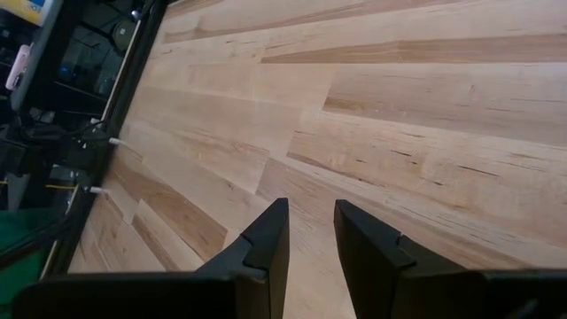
### What is the true 3D distance from the spot at pixel (236,59) to the spot at pixel (195,77)?
10 cm.

### What's nearer the camera in this picture, the spot at pixel (236,59) or the spot at pixel (195,77)?
The spot at pixel (236,59).

### whether the spot at pixel (372,146) is farther from the viewer than the spot at pixel (408,221)
Yes or no?
Yes.

### distance camera the spot at pixel (180,45)
50 cm.

### How far off is the spot at pixel (361,278) from whoever took this picture?
8 cm.

### How far off is the spot at pixel (225,83) from whoever took this picture?
36 cm.

### What is the distance between the spot at pixel (372,146) and the spot at pixel (180,45), measured point to point?
43 cm.

### Find the distance between the spot at pixel (361,278) and the spot at pixel (408,221).
11 cm.

